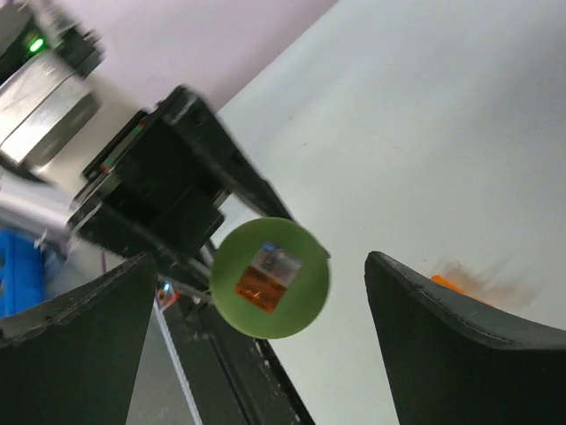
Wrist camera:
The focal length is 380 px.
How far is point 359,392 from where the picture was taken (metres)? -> It's roughly 0.430 m from the lens.
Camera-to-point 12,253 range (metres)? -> 0.772 m or so.
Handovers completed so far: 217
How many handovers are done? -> 217 handovers have been completed so far.
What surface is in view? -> A plain white or pale grey tabletop.
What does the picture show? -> A black robot gripper holds a round green object with an orange and brown patch on its face above a pale surface, with the dark fingers of the camera's own gripper at the lower edges.
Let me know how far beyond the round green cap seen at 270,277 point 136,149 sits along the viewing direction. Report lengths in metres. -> 0.037 m more distance.
